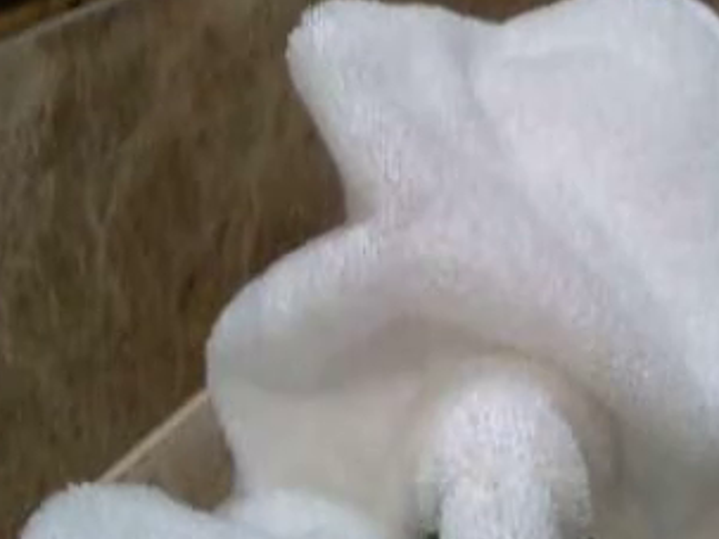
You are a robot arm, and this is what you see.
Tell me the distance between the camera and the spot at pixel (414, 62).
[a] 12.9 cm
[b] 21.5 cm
[b] 21.5 cm
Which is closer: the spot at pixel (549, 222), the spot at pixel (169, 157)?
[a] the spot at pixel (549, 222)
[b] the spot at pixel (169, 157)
[a] the spot at pixel (549, 222)
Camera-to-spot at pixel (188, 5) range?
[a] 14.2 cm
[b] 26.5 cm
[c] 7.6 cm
[b] 26.5 cm
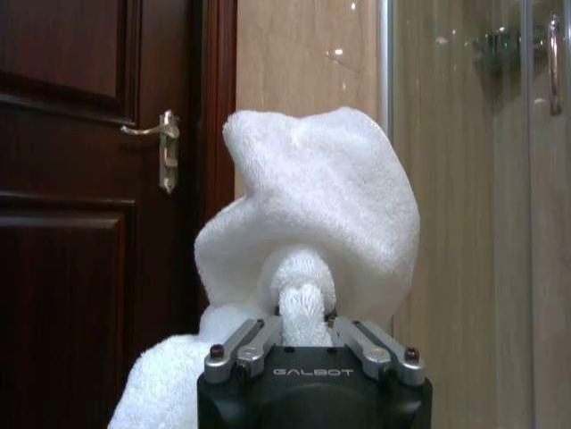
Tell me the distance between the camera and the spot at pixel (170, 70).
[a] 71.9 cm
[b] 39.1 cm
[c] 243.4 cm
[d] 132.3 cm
[a] 71.9 cm
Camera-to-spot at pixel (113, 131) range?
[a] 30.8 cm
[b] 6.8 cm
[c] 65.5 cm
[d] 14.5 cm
[c] 65.5 cm
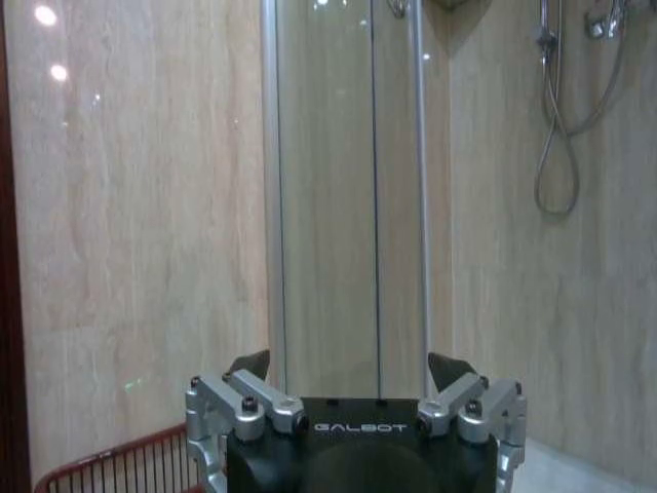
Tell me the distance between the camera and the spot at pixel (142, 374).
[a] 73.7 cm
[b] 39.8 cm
[a] 73.7 cm
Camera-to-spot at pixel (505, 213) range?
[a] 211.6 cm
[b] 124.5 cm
[b] 124.5 cm
